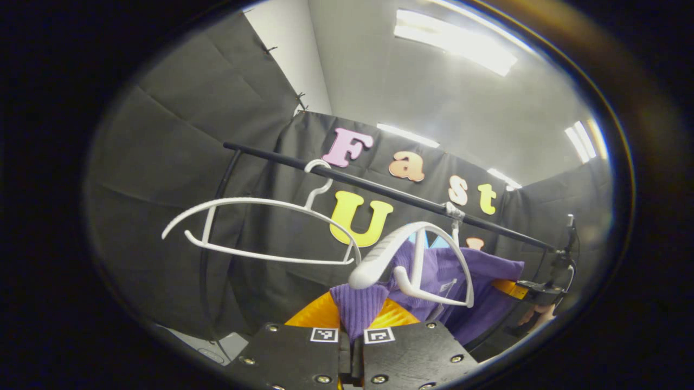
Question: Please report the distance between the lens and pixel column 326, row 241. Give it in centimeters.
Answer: ~89.7 centimeters

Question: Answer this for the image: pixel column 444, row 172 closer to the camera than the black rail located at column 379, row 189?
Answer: no

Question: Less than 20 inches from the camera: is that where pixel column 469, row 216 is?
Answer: yes

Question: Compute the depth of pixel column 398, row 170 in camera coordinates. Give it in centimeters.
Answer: ~112.0 centimeters

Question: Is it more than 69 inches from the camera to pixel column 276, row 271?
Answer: no

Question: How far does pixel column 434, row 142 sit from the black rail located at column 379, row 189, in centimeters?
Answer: ~329.6 centimeters

